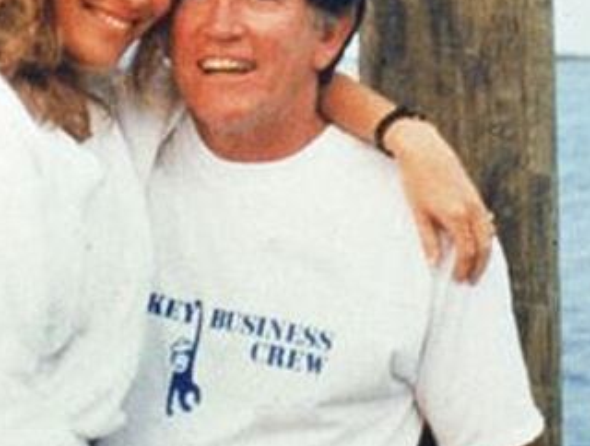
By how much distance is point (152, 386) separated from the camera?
3623mm

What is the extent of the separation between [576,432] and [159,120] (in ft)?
49.2

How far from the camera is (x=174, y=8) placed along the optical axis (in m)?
3.61

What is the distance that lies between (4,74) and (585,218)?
120ft

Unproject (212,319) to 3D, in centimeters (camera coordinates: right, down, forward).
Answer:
(-16, 18, 366)

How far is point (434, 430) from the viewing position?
3678mm

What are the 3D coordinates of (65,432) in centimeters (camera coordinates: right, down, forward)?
(-37, 34, 312)

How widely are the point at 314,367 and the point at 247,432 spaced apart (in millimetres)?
174

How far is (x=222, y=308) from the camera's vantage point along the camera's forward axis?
3.66 m

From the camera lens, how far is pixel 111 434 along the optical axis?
359 centimetres

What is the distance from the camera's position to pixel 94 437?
336 cm

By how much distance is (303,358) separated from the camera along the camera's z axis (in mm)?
3594

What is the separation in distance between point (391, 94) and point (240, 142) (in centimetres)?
32

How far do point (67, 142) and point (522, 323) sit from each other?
3.38ft

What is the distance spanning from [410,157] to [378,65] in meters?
0.33

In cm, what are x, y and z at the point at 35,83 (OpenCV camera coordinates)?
(-45, -24, 339)

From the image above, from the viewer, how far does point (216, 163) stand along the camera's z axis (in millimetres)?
3733

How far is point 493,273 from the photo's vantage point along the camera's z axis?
3.62 meters
